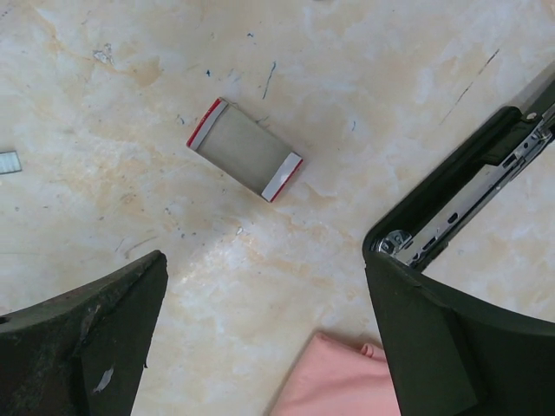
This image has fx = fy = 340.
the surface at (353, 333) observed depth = 0.278 meters.
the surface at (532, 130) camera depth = 0.227 meters.
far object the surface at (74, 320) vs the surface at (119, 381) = The surface at (119, 381).
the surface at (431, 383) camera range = 0.091 meters.
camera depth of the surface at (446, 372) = 0.083 meters.
